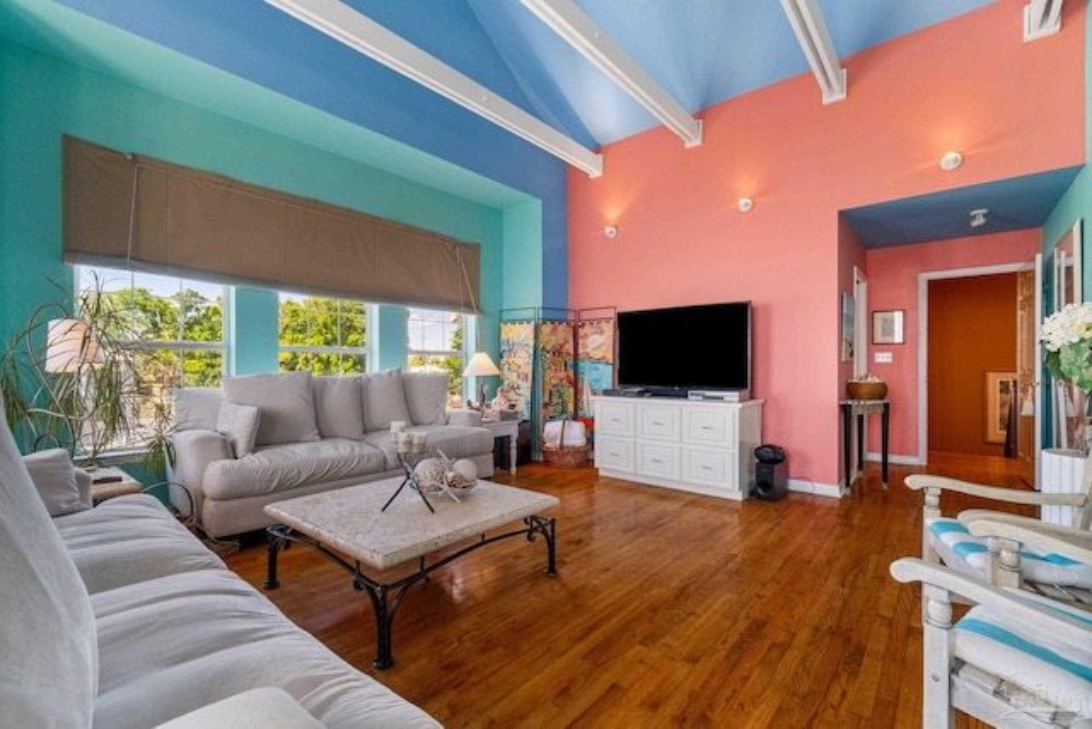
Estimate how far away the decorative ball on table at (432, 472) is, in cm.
224.4
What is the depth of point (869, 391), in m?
3.94
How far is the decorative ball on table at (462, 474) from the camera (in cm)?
230.1
